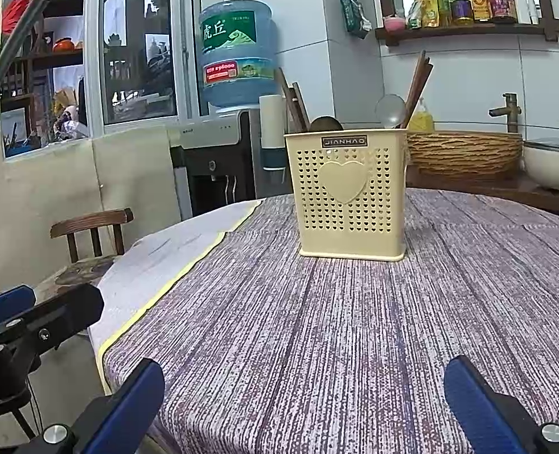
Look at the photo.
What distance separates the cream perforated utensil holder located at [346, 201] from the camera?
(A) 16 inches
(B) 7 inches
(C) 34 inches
A
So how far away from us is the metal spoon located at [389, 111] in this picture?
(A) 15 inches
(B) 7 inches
A
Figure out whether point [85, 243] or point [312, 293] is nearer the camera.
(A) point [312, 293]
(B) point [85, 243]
A
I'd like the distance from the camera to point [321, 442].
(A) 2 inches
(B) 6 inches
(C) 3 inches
B
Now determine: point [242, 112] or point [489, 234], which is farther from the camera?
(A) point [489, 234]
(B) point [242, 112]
B
